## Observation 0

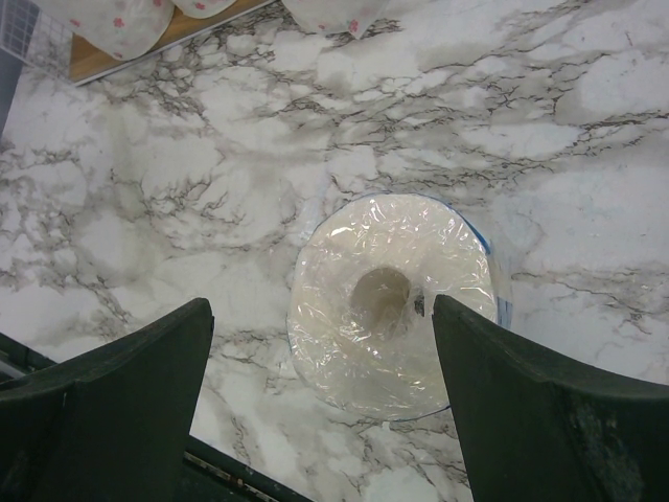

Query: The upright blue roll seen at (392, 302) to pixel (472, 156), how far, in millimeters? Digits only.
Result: 156
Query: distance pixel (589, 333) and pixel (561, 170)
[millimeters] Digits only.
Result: 107
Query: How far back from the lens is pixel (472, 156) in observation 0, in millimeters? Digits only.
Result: 296
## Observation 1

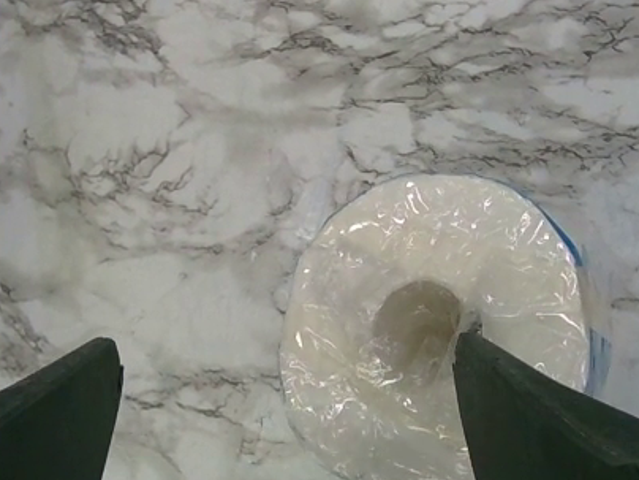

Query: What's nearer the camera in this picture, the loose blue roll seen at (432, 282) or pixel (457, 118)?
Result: loose blue roll seen at (432, 282)
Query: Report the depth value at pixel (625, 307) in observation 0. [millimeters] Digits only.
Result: 245
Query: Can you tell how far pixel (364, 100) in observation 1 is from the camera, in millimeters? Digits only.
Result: 355
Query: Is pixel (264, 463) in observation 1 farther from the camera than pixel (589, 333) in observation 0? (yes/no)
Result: yes
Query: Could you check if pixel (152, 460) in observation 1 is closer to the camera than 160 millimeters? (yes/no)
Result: no
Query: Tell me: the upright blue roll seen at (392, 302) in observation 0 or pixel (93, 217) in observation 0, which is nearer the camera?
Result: upright blue roll seen at (392, 302) in observation 0
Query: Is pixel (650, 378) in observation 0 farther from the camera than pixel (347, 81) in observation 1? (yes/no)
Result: no
